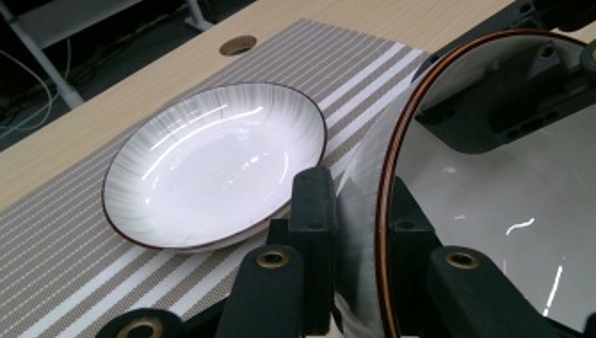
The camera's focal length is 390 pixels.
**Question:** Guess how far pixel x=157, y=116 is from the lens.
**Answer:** Approx. 36.1 centimetres.

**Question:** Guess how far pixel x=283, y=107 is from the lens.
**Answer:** Approx. 34.9 centimetres.

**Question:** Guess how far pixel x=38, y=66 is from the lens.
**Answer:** Approx. 182.8 centimetres.

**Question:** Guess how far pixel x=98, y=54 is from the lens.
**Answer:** Approx. 211.7 centimetres.

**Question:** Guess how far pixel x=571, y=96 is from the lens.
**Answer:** Approx. 9.4 centimetres.

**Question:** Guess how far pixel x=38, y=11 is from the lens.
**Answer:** Approx. 163.2 centimetres.

